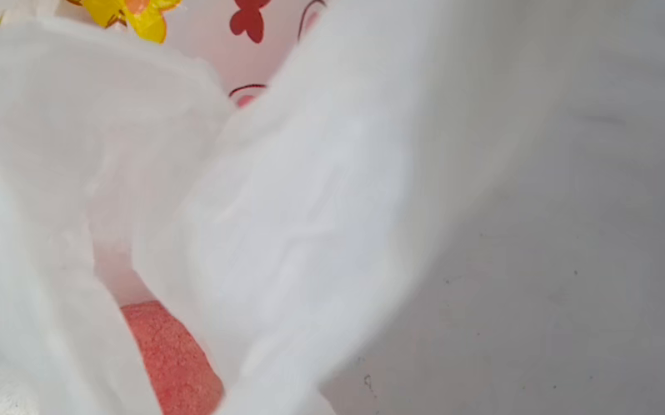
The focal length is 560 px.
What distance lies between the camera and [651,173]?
32.8 centimetres

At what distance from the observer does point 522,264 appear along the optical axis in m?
0.31

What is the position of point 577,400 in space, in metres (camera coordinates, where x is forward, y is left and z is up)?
(0.298, -0.106, -0.083)

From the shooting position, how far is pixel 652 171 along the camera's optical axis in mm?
328

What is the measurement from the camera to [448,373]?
0.979ft

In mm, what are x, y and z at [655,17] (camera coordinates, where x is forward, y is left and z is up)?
(351, -159, 92)

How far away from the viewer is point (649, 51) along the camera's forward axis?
1.134 feet

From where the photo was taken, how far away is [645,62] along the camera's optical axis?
1.128 ft

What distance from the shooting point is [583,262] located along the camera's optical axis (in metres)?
0.32

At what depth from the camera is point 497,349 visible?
0.30m

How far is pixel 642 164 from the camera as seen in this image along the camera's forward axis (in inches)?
12.95

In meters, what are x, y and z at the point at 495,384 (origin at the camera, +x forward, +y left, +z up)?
(0.298, -0.072, -0.079)
